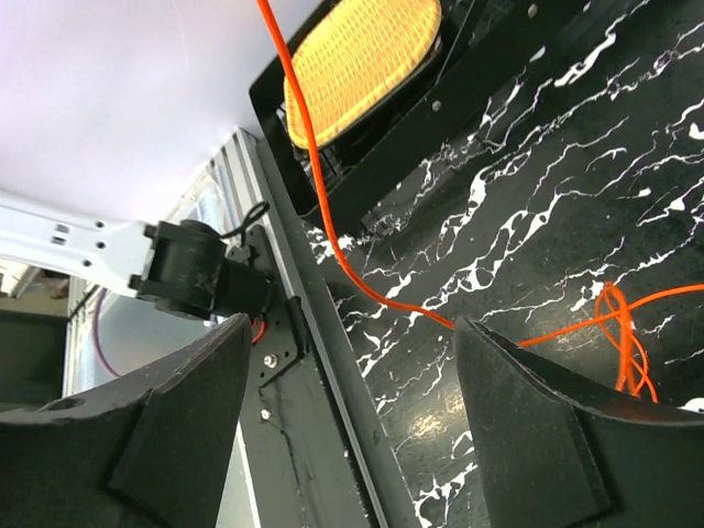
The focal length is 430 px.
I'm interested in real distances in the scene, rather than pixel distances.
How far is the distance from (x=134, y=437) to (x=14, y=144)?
0.690m

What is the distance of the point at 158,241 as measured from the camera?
38.2cm

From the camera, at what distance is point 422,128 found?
14.11 inches

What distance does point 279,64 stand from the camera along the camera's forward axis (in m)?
0.547

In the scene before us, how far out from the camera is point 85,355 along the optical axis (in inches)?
30.81

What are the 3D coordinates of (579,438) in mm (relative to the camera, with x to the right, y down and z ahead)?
(35, 27, 67)

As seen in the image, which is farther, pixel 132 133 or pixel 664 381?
pixel 132 133

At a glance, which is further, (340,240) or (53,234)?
(340,240)

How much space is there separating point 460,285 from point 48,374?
1.497 m

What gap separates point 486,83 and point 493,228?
11.9 cm

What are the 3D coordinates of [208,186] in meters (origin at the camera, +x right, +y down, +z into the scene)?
(-0.233, -0.130, 0.678)

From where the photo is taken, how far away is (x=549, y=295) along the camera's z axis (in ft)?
0.998

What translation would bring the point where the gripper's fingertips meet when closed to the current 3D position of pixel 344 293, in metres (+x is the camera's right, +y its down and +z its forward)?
(-0.010, 0.005, 0.279)

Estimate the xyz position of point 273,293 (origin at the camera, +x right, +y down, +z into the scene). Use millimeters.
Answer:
(-92, 27, 478)

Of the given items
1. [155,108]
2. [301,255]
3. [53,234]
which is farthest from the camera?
[155,108]

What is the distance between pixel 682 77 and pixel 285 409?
1.382ft

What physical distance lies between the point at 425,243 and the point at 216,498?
30.1 cm

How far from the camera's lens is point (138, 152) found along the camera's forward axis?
2.123 feet

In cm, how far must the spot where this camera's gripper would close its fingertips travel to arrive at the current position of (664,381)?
21.2

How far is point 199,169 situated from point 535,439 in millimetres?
716

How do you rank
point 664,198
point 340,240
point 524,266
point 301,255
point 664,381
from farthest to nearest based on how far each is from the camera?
1. point 301,255
2. point 340,240
3. point 524,266
4. point 664,198
5. point 664,381

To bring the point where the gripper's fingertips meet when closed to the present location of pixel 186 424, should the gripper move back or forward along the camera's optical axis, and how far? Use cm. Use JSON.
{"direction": "back", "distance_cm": 5.6}

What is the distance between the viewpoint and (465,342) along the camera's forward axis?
0.134 meters

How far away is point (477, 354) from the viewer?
0.121m

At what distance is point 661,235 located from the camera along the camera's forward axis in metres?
0.271

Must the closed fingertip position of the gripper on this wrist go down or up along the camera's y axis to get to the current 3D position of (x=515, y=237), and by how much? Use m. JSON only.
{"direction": "up", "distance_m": 0.044}
